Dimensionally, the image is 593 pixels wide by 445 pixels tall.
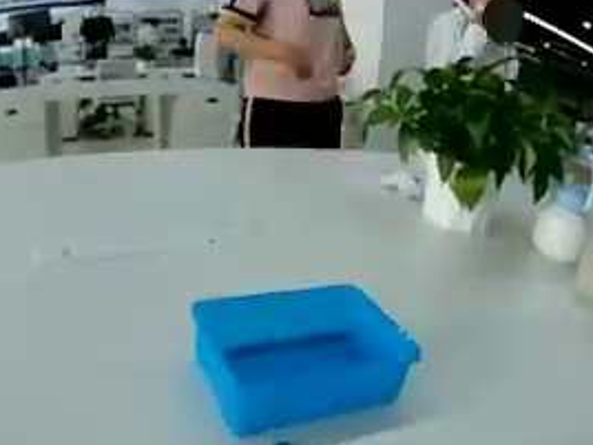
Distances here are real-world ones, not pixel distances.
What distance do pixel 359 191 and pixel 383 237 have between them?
0.779 ft

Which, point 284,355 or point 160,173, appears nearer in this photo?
point 284,355

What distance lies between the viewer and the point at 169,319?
0.452 m

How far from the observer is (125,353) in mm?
392

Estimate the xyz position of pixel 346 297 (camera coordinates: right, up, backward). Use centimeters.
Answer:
(5.1, -7.3, -46.0)

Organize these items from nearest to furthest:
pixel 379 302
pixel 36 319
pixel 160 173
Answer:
1. pixel 36 319
2. pixel 379 302
3. pixel 160 173

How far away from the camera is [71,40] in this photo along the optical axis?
13.909 feet

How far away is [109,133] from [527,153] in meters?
3.902

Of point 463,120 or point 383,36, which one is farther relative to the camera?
point 383,36

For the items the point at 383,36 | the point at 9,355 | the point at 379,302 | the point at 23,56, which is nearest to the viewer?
the point at 9,355

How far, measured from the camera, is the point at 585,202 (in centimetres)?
72.3

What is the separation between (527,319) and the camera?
0.558 m

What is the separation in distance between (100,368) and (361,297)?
25.4cm

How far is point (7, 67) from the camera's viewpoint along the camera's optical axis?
3.945 metres

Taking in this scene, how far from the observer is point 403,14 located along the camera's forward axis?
9.044 ft

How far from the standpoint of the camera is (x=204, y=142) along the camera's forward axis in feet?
8.742

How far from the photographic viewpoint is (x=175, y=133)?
2677 millimetres

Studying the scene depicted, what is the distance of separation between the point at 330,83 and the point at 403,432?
1.329 meters

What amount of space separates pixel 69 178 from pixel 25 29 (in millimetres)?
4356

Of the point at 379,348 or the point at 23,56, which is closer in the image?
the point at 379,348

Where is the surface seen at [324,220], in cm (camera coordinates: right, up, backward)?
(4.6, 0.4, -77.8)

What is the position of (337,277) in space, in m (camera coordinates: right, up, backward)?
(0.053, -0.069, -0.591)

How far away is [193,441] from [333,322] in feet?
0.646
